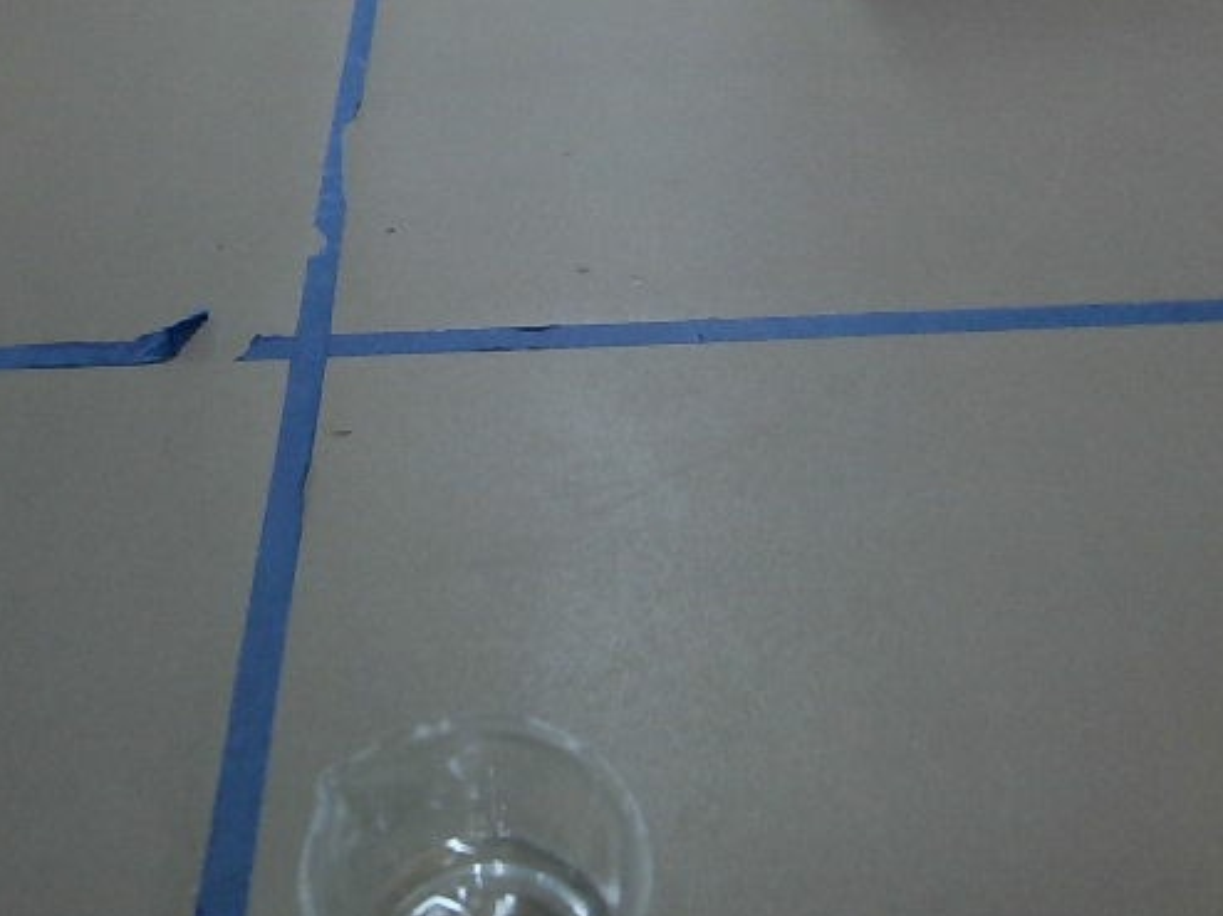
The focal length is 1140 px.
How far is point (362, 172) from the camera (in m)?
0.40
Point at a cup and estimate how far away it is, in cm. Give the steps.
Pixel: (476, 852)
Endpoints: (303, 913), (644, 913)
Size in pixels = 644 - 303 = 341 px
Physical size: about 6.5 cm
Distance = focal length * physical size / size in pixels = 1140 * 6.5 / 341 = 21.7 cm
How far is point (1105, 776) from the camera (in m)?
0.24
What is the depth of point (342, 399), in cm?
31.9
